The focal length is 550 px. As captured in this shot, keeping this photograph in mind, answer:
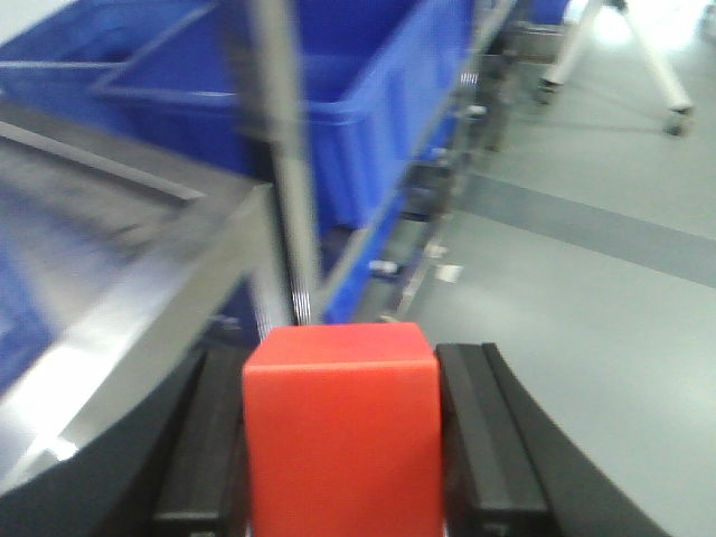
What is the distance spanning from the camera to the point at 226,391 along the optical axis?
0.099 m

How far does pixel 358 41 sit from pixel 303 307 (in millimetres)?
562

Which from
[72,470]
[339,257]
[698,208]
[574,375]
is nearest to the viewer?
[72,470]

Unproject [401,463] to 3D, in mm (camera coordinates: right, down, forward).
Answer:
(10, 39, 98)

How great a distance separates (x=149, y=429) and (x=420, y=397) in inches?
1.75

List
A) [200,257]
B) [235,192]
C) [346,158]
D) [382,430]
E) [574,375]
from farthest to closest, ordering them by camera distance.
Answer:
[574,375] > [346,158] > [235,192] > [200,257] > [382,430]

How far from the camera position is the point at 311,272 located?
596 millimetres

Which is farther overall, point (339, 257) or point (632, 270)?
point (632, 270)

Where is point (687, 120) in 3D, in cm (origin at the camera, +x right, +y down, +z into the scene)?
(120.8, -43.7, 198.0)

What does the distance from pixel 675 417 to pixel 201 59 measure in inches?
47.58

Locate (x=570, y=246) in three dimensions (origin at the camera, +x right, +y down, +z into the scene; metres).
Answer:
(0.631, 0.009, 1.572)

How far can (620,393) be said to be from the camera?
1.261m

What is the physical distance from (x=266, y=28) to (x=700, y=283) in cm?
148.6

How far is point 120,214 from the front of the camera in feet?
1.573

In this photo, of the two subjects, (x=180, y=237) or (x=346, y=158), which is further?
(x=346, y=158)

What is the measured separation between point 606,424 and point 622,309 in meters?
0.339

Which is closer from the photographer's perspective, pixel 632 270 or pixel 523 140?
pixel 632 270

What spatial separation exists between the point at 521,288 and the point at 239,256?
3.826 feet

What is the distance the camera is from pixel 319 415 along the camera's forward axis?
0.314ft

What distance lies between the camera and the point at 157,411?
0.291 feet

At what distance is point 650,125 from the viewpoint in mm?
1966

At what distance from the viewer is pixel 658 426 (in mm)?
1207

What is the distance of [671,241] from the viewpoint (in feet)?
5.193
